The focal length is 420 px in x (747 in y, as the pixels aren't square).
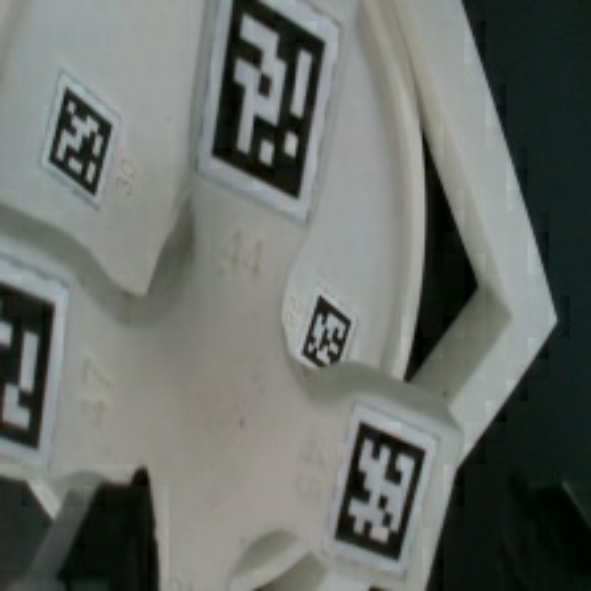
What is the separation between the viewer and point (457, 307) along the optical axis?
23.2 centimetres

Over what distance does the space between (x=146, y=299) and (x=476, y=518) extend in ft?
0.761

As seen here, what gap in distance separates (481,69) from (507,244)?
1.95 inches

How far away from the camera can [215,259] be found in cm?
9.1

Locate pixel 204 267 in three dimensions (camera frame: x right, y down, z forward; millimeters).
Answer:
(-21, -3, 91)

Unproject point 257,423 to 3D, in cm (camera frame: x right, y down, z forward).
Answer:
(-1.0, 1.8, 9.9)

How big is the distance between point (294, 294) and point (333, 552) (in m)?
0.107

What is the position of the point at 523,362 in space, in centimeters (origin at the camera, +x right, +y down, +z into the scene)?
(11.3, 2.0, 21.1)

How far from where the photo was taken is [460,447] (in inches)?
4.45

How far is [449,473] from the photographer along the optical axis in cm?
11.4

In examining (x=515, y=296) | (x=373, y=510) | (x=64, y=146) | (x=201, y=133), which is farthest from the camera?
(x=515, y=296)

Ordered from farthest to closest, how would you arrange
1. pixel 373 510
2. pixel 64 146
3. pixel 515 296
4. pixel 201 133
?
pixel 515 296 → pixel 64 146 → pixel 373 510 → pixel 201 133

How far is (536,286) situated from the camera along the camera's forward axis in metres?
0.206

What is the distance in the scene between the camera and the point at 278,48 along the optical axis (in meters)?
0.087

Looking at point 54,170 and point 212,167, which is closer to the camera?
point 212,167

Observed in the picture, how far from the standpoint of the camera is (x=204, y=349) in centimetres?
9.4

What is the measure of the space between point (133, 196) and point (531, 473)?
249mm

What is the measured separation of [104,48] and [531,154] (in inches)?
8.45

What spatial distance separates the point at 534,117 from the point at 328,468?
0.184 metres

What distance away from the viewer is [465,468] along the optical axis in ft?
0.826

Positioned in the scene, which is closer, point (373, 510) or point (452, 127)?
point (373, 510)

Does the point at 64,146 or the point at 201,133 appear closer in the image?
the point at 201,133

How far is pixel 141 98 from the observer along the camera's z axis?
0.182 meters
